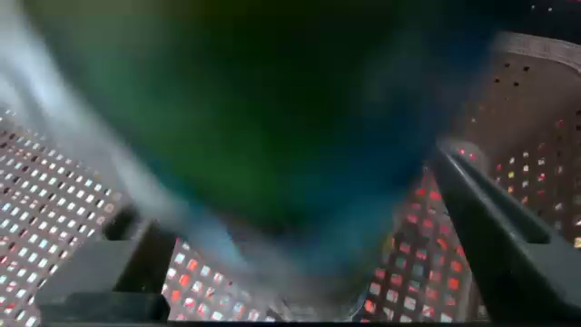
Operator: From the camera, how far is the spot at pixel <93, 219>? Tell me briefly.
Robot: Close to 25.6cm.
Operator: The spot at pixel <398, 276> or the spot at pixel <39, 226>: which one is nearer the camera? Answer in a sentence.
Robot: The spot at pixel <398, 276> is nearer the lens.
Operator: Could you check if the spot at pixel <494, 95> is closer to the camera than 30cm? Reply YES or NO.
Robot: YES
Operator: The spot at pixel <552, 155> vs the spot at pixel <90, 201>, which is nearer the lens? Answer in a sentence.
Robot: It looks like the spot at pixel <552, 155> is nearer.
Operator: Find the depth of the spot at pixel <418, 275>. Answer in a sentence.
Robot: It's about 20.9cm away.
Operator: how far between the spot at pixel <398, 276> and the spot at pixel <494, 95>
Tell me briefly.
Robot: Straight line: 15.1cm.
Operator: How far off is the spot at pixel <90, 201> from the spot at pixel <418, 275>? Tell me briefly.
Robot: roughly 27.6cm
Operator: How far from the spot at pixel <93, 219> is the spot at pixel <39, 226>? Tell me briefly.
Robot: Somewhere around 5.3cm.
